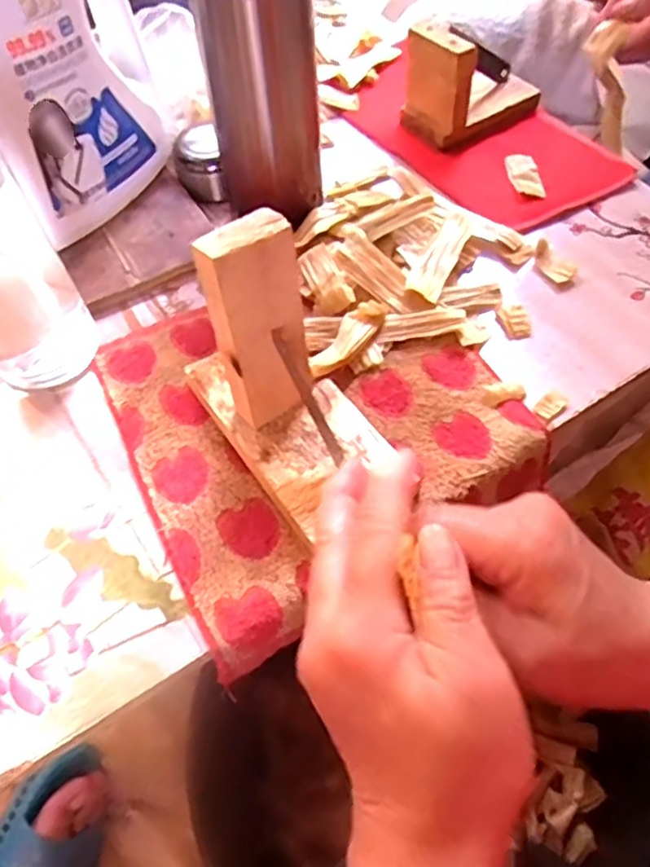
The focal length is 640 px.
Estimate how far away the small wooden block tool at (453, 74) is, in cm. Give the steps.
Opposite edges: (404, 94), (539, 93)
Real size parallel to the image plane ~ 11.4 cm
Size in the image = sqrt((539 - 404)**2 + (94 - 93)**2) = 135 px
Depth = focal length * real size / size in the image = 640 * 11.4 / 135 = 54.0 cm
